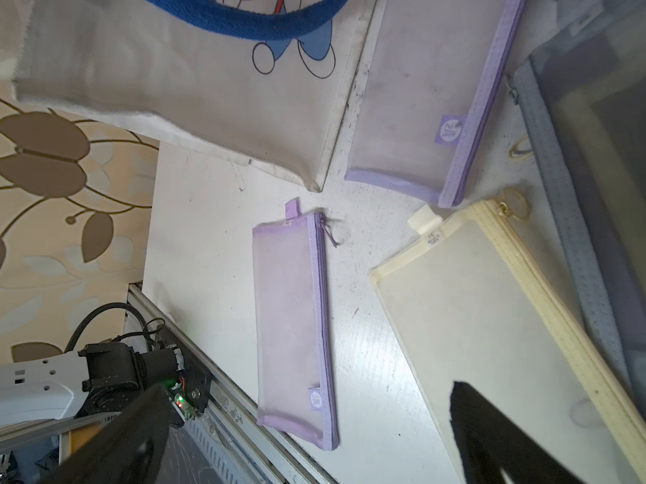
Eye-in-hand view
Holding the camera still, in which sideways direction must the cream-trimmed pencil pouch near (486, 328) be moved to be centred in the image?
A) left
B) right
A)
Is the robot hand farther right than the lilac pencil pouch near (295, 385)?
A) Yes
B) No
A)
Would a 30cm forward shift leave the gripper's fingertips beyond the lilac pencil pouch near (295, 385)?
A) Yes
B) No
A)
In this wrist-camera image, is the cream-trimmed pencil pouch near (486, 328) farther from the camera than the lilac pencil pouch near (295, 385) or closer to it?
A) closer
B) farther
A)
